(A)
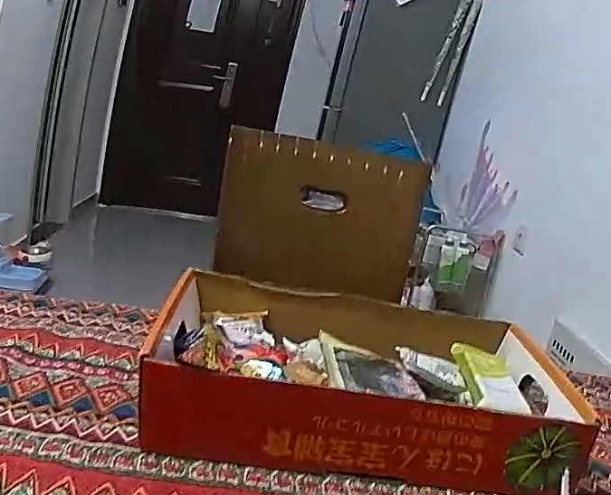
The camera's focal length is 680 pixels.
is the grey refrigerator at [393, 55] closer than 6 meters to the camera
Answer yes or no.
yes

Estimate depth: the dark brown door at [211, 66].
Roughly 4.71 meters.

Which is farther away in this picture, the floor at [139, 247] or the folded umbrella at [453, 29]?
The floor is the more distant one.

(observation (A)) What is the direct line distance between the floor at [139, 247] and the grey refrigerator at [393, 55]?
About 1.80 meters apart.

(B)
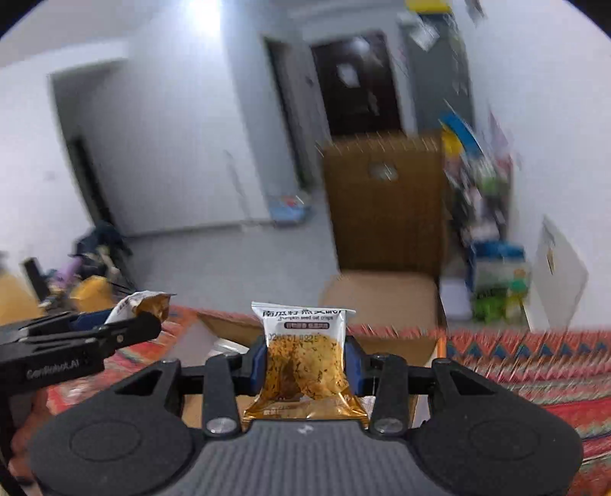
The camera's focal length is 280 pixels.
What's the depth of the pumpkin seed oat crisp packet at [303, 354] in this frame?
Close to 0.13 meters.

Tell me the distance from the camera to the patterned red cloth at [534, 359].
0.26 meters, roughly.

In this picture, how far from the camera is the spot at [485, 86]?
1.34 meters.

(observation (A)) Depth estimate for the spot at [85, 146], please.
It's roughly 4.45 meters from the lens.

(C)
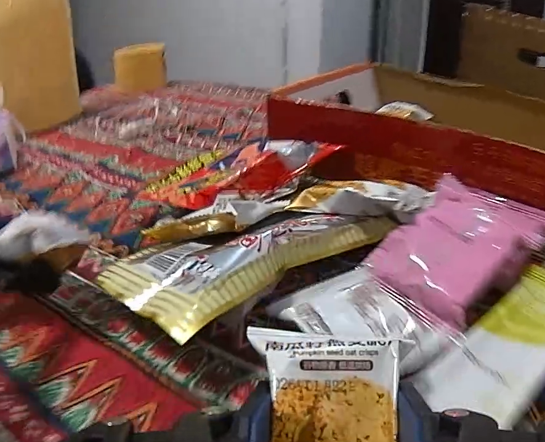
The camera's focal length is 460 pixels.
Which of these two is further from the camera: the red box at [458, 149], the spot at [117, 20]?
The more distant is the spot at [117, 20].

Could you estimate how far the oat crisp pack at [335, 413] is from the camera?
0.12 meters.

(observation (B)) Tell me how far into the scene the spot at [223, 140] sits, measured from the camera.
Estimated at 2.37 meters.

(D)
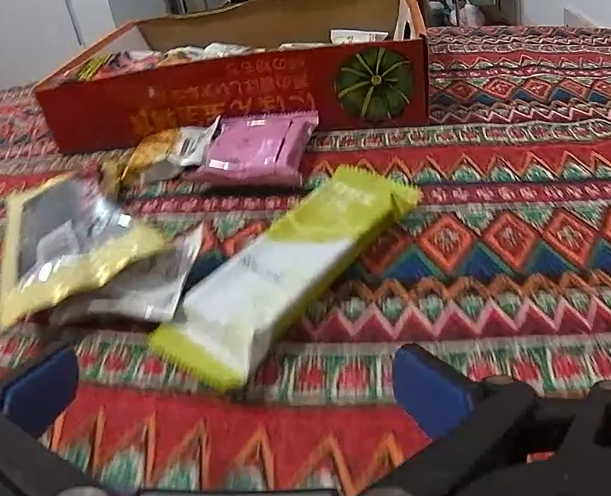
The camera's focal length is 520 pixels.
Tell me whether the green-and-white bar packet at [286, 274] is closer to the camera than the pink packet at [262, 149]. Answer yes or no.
yes

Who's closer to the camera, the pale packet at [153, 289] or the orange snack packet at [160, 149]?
The closer one is the pale packet.

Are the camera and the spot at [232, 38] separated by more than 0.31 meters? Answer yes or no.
yes

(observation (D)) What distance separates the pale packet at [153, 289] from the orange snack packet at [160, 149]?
About 0.16 meters, straight-line.

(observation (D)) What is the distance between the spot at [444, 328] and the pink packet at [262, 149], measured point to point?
Somewhere around 0.17 meters.

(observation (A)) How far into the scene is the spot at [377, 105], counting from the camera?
Close to 3.12 meters.

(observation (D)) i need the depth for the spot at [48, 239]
Roughly 0.26 meters from the viewpoint.

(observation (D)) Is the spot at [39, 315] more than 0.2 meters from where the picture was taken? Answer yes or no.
yes

